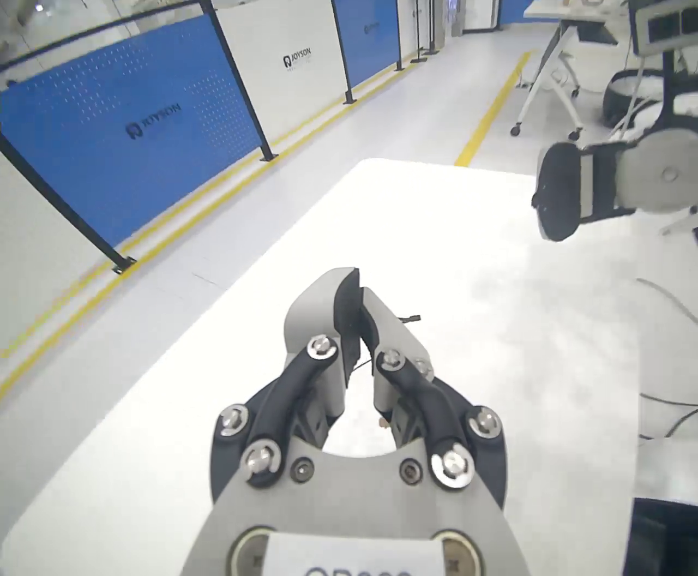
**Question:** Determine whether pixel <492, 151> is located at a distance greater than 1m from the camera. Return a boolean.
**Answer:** true

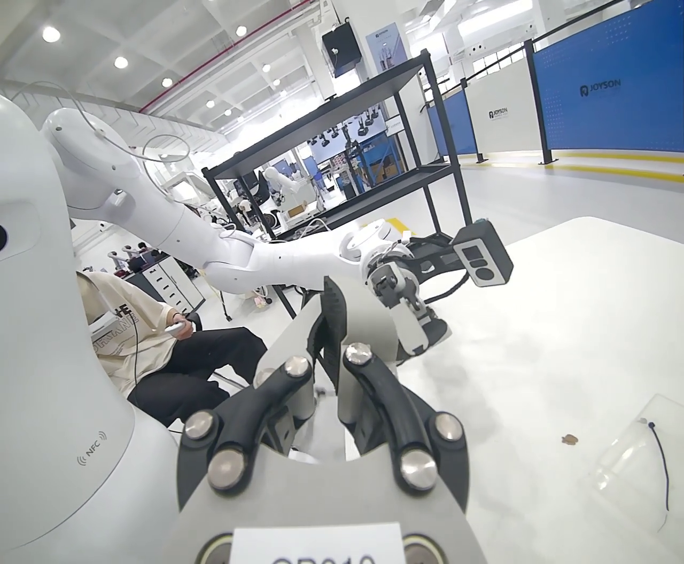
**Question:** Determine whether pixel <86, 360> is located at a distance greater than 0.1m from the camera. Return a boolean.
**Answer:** true

